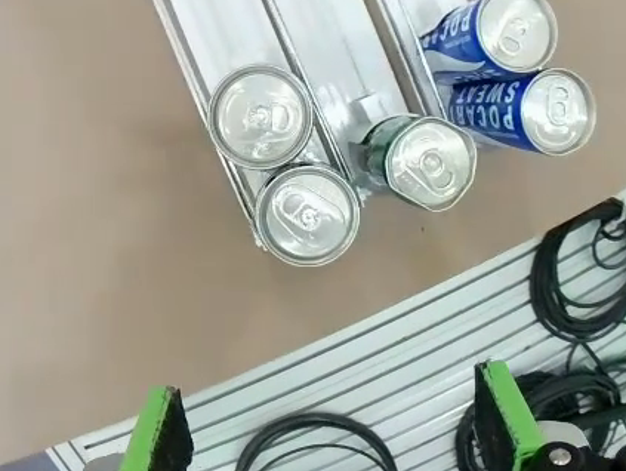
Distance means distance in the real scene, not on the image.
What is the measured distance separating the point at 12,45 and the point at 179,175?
18.4cm

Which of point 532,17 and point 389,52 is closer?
point 532,17

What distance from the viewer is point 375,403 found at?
0.631m

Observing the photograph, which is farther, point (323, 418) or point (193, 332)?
point (323, 418)

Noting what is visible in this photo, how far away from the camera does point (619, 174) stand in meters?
0.442

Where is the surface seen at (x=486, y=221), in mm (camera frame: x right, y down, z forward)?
(147, -12, 440)

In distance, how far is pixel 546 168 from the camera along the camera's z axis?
435mm

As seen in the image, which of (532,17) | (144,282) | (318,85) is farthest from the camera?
(144,282)

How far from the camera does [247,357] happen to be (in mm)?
450

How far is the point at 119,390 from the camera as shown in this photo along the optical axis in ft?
1.467

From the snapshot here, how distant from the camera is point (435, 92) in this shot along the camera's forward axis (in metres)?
0.398

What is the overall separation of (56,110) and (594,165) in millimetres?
465

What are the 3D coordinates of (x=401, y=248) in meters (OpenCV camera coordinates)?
(0.073, 0.010, 0.439)

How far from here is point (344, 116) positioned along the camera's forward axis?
1.323ft

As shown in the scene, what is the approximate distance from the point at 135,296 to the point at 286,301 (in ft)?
0.415

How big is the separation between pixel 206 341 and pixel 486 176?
273 mm

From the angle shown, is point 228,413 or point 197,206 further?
point 228,413

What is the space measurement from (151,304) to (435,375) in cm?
36.3

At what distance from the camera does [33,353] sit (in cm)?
43.5

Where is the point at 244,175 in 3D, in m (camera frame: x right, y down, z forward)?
(-0.053, -0.047, 0.415)

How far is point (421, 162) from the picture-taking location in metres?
0.280

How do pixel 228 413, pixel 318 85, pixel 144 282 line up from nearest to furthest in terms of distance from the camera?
pixel 318 85 → pixel 144 282 → pixel 228 413

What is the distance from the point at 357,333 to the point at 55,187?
14.32 inches
